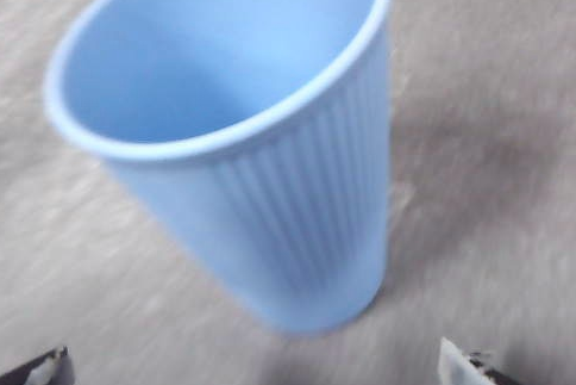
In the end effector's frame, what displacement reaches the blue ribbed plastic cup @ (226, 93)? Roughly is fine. left 11 millimetres / up 59 millimetres / forward 71 millimetres
